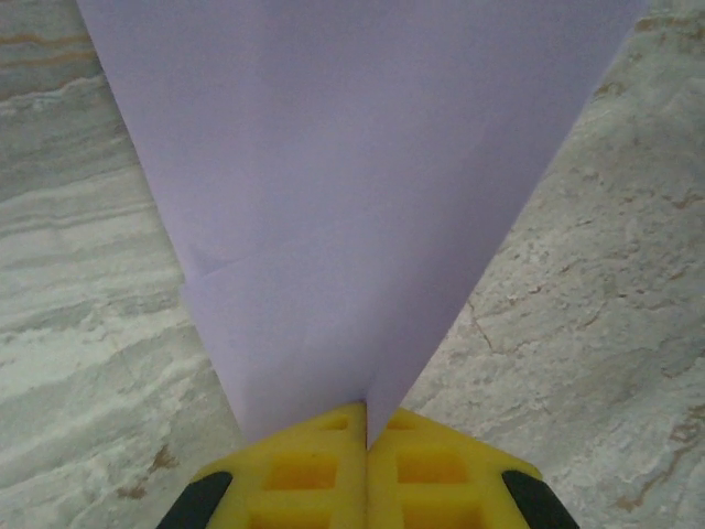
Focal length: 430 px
The spot at 603,451 is more remote from the camera than the spot at 318,280 by 3 cm.
In camera coordinates, the spot at 295,403 has a depth of 9 cm.
In camera coordinates, the spot at 76,443 has a depth of 8 cm.
The range from the camera to the spot at 619,462 is 12 cm.
Relative to the camera, the spot at 66,347 sits at a depth of 8 cm.
The z-distance from the camera to the spot at 354,96 is 9 cm.
